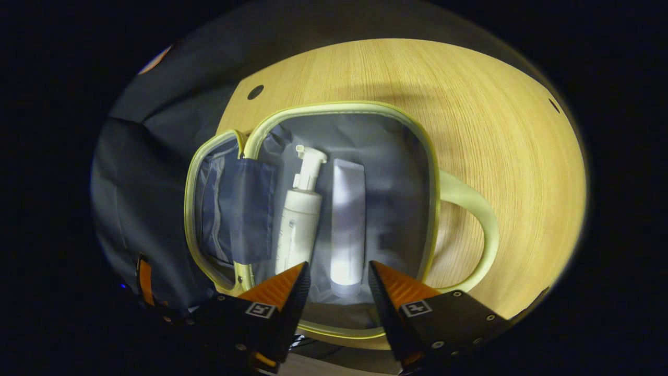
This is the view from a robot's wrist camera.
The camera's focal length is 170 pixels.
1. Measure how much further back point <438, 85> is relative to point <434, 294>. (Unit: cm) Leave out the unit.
10.6
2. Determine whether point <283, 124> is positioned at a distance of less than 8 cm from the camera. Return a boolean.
false
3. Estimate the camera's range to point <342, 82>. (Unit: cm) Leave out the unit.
23.7
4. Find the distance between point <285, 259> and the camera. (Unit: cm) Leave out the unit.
19.7
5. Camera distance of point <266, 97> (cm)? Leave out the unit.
30.0
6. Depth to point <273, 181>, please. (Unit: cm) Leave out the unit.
22.2
